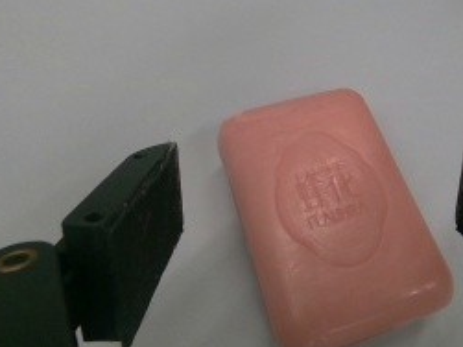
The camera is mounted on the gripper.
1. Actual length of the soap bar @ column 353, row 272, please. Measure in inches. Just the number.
2.9
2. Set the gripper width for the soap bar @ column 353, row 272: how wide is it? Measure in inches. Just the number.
2.0
